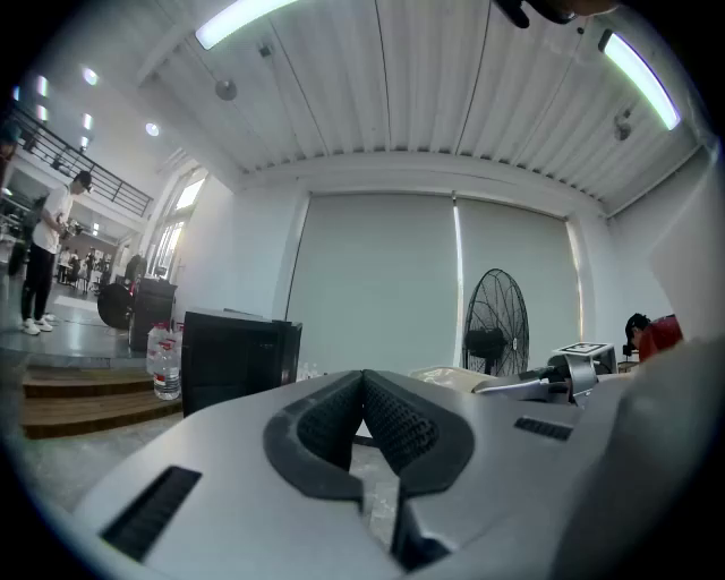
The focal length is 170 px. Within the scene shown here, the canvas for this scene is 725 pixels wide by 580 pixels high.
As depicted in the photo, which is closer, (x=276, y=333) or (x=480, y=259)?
(x=276, y=333)

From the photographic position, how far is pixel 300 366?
1764mm

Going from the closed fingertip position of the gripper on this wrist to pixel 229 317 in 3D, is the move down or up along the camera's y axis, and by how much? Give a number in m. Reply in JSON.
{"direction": "down", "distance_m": 0.062}

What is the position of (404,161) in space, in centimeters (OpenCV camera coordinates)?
(50.8, -155.9, 180.0)

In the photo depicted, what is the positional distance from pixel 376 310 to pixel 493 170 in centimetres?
231.5

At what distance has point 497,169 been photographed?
1.602 m

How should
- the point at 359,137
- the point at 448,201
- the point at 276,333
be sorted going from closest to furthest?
the point at 276,333, the point at 359,137, the point at 448,201

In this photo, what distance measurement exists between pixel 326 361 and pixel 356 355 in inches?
13.42

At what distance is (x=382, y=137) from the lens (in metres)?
1.658

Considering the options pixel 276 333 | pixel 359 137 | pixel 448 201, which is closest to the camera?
pixel 276 333

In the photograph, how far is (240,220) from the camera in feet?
6.853

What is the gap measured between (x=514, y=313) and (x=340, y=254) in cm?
181.0

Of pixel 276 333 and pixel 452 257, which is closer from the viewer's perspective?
pixel 276 333

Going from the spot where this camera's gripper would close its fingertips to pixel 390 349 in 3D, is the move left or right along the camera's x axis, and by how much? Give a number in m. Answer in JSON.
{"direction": "right", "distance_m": 0.271}

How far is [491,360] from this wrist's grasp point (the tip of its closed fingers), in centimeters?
120.3

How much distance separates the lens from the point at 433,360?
1642 mm

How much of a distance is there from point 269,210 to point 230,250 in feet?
2.554

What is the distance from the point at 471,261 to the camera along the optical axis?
178.0cm

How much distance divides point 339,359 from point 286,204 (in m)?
2.037

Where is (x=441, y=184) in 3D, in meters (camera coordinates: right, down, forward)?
(0.968, -1.302, 1.847)

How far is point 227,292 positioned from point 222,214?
1.402 metres

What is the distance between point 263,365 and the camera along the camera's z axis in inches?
29.16

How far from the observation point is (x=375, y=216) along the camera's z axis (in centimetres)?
206.5

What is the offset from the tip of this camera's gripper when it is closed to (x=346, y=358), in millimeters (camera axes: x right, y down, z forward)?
(-196, 706, 1657)

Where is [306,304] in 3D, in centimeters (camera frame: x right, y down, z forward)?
(-66.9, 18.8, 195.1)

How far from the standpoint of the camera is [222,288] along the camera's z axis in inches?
74.90
